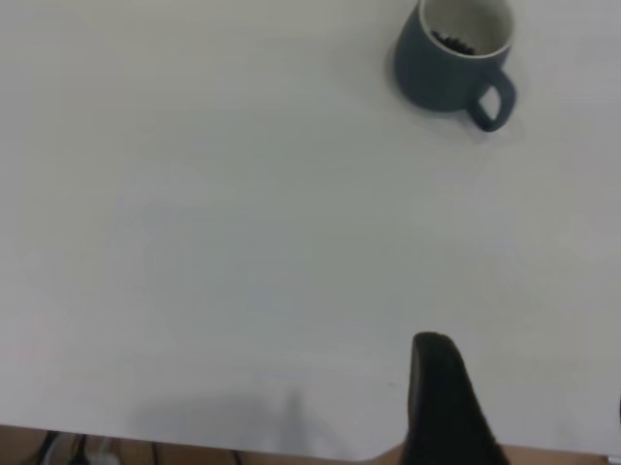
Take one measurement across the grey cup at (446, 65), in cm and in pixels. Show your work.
Real span ≈ 10.5 cm
Edge pixels: (392, 65), (503, 65)
Apparent span = 503 − 392 = 111 px
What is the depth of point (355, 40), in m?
0.577
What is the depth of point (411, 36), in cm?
51.1
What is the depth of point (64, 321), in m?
0.468
